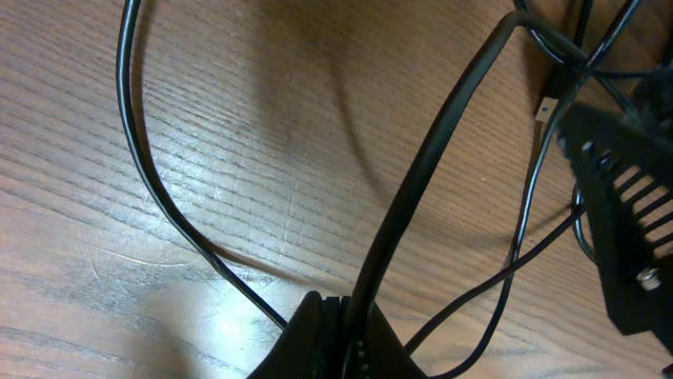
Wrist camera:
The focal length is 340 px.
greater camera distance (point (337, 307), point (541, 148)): point (541, 148)
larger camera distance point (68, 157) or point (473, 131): point (473, 131)
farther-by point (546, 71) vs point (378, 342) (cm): 11
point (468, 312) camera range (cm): 23
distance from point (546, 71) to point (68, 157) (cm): 24
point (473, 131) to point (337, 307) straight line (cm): 14
